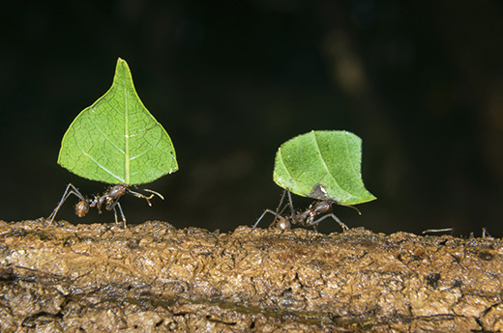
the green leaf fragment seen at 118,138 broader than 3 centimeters no
